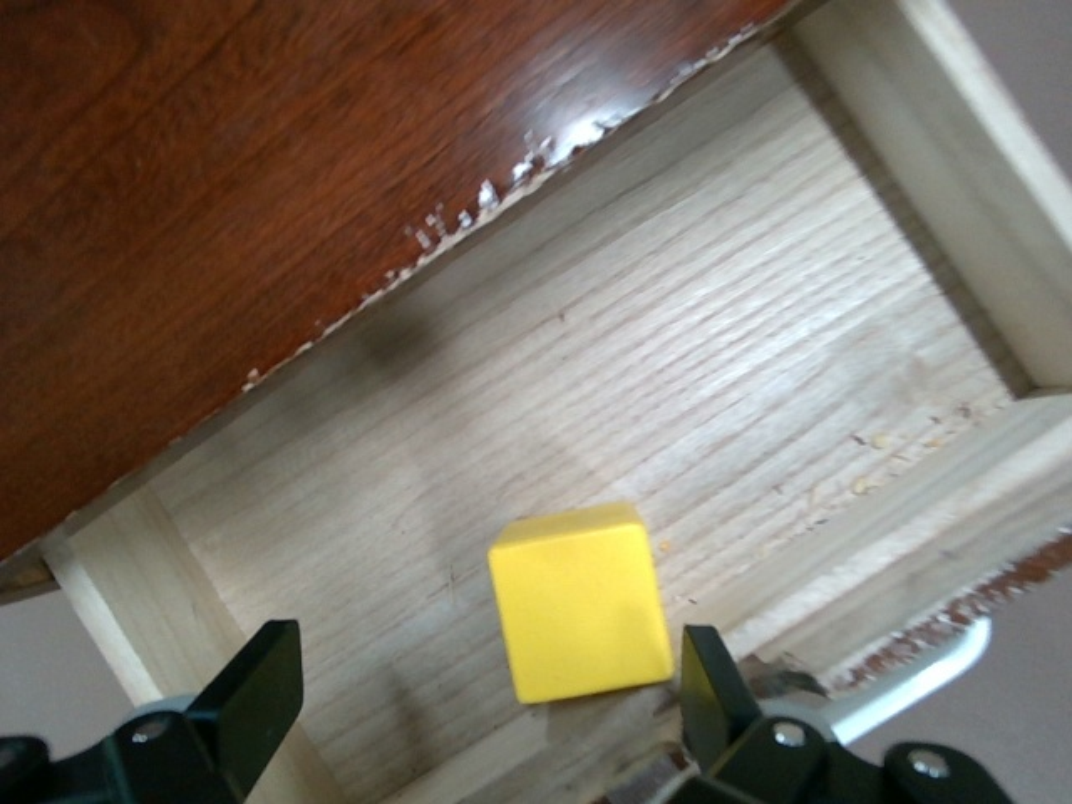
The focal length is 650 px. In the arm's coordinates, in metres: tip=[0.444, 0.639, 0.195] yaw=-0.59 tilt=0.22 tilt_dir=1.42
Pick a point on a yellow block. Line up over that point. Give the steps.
Yellow block: pixel (582, 618)
Where the gripper would land: (515, 609)
Gap right in the image ≈ 0.020 m
Gap up in the image ≈ -0.003 m
Image right, in the arm's axes = (cos(yaw), sin(yaw)) = (cos(-0.59), sin(-0.59)) = (0.831, -0.556)
Image up, in the arm's axes = (-sin(yaw), cos(yaw)) = (0.556, 0.831)
Move = gap right × image right + gap up × image up = 0.020 × (0.831, -0.556) + (-0.003) × (0.556, 0.831) = (0.015, -0.014) m
New position = tip + move = (0.444, 0.639) + (0.015, -0.014) = (0.459, 0.625) m
Length of the move = √(0.015² + (-0.014)²) = 0.021 m
Lined up before moving (within 0.02 m)? 0.021 ≥ 0.02, so no
